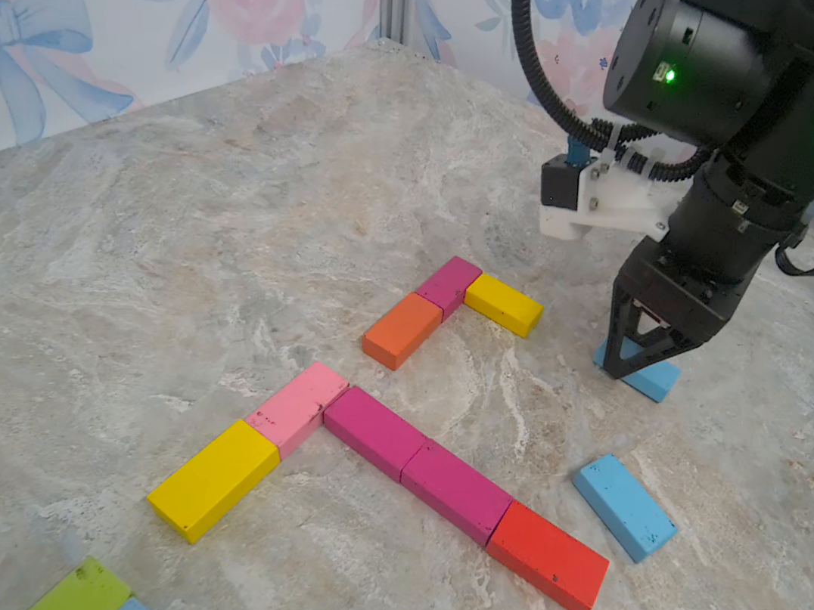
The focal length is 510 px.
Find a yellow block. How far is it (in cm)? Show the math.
Location: (237, 462)
Edges: (194, 456), (237, 501)
Size in the image = √((237 - 194)² + (501 - 456)²) = 62 px
True size ≈ 3.3 cm
Depth = focal length × true size / size in the image = 510 × 3.3 / 62 = 27.1 cm
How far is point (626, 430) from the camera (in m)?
0.353
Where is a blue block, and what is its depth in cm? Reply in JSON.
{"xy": [610, 487], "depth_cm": 30.4}
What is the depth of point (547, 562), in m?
0.268
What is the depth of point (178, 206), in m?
0.433
